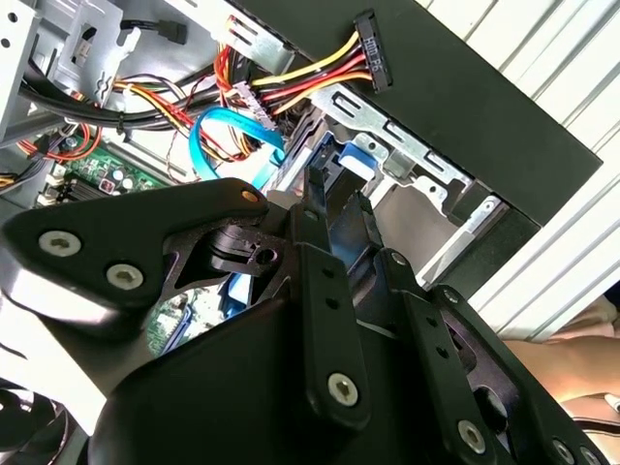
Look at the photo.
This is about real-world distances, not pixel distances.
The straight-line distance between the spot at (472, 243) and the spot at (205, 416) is six inches.
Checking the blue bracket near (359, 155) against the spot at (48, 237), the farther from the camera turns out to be the blue bracket near (359, 155).
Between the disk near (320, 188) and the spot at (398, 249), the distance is five inches.
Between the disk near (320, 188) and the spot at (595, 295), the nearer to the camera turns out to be the disk near (320, 188).
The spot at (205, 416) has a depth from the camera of two inches.
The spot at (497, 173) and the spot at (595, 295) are fourteen inches apart.
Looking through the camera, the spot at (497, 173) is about six inches away.
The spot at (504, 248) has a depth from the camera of seven inches.
